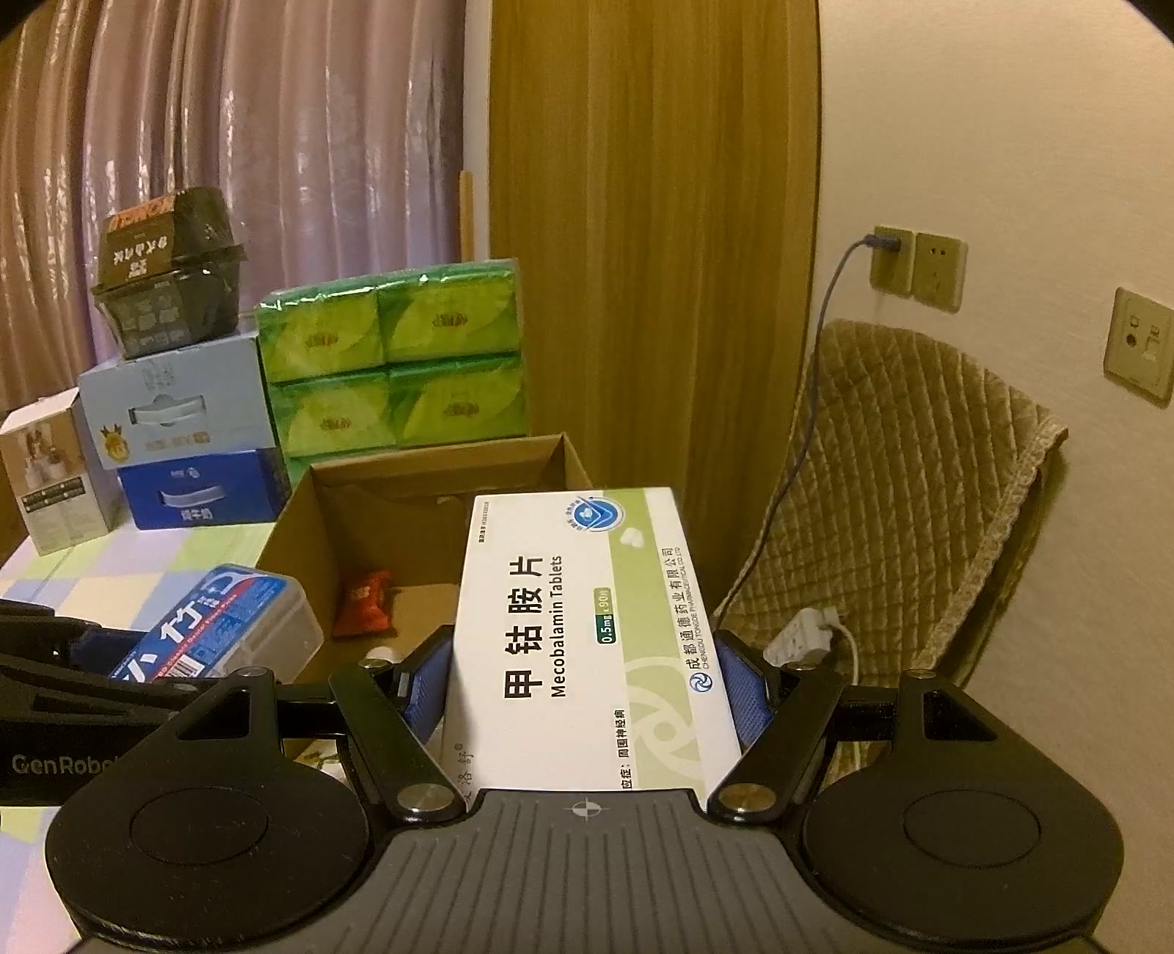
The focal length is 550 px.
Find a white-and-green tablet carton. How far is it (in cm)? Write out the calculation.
Location: (587, 630)
Opposite edges: (455, 641), (713, 642)
Size in the image = √((713 − 455)² + (642 − 641)²) = 258 px
Actual size ≈ 6.3 cm
Depth = focal length × actual size ÷ size in the image = 550 × 6.3 ÷ 258 = 13.4 cm
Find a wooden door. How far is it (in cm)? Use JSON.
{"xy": [652, 235], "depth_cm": 68.8}
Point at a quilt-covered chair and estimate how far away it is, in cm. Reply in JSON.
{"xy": [902, 470], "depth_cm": 57.4}
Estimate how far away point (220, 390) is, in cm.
47.6
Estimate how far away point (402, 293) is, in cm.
46.1
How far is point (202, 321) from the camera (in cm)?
45.8
